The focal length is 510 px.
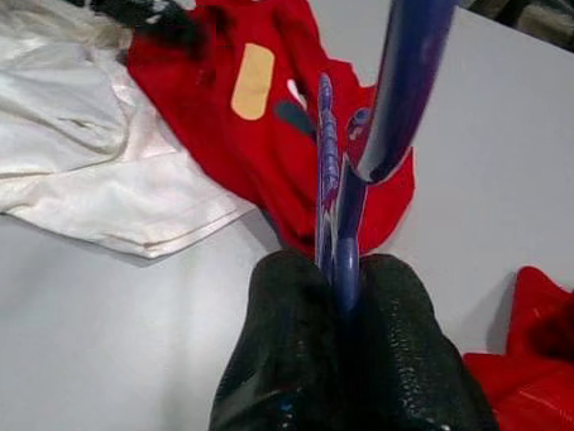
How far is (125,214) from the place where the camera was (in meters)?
0.290

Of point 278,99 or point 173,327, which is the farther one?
point 278,99

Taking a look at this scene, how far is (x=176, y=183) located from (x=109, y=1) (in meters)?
0.125

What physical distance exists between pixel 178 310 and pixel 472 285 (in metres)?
0.174

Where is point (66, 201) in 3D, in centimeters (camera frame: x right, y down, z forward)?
(-12.0, -0.7, 28.5)

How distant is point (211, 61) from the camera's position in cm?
37.6

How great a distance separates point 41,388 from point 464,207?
11.18 inches

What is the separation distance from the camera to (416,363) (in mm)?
62

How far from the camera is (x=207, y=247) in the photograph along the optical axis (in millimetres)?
289

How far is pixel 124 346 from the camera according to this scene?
0.234m

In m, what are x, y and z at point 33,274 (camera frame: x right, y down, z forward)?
(-0.123, 0.029, 0.252)

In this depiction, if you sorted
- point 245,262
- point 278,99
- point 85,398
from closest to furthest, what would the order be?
point 85,398 < point 245,262 < point 278,99

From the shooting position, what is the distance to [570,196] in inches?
15.75

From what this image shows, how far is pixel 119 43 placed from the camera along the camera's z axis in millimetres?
419

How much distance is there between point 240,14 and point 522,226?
0.268 meters

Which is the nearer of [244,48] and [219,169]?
[219,169]

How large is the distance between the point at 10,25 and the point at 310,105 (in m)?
0.224

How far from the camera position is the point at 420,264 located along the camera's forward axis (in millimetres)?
312

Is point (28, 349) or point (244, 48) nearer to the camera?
point (28, 349)

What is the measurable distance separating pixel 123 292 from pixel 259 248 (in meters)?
0.080

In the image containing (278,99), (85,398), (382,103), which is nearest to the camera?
(382,103)

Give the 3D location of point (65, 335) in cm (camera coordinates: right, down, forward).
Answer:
(-10.0, 5.5, 23.3)

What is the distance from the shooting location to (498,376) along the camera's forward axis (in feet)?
0.680
